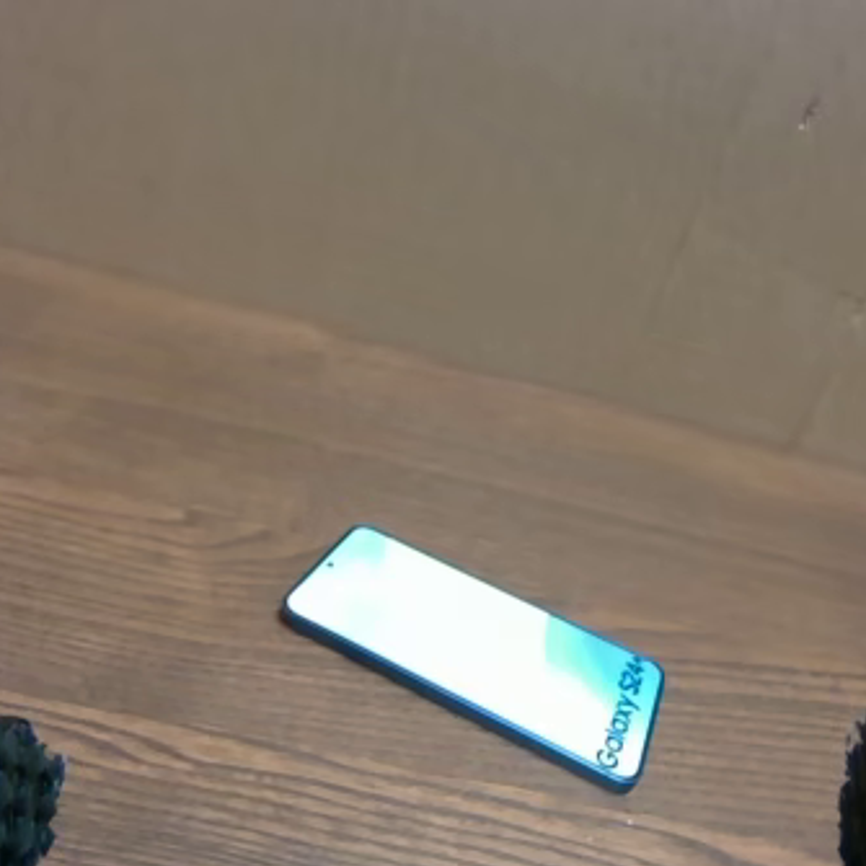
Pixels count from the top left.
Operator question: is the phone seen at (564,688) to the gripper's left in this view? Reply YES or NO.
NO.
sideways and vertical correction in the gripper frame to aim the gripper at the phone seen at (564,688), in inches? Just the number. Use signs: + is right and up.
(1.7, -6.4)
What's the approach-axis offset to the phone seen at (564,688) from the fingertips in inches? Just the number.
7.8
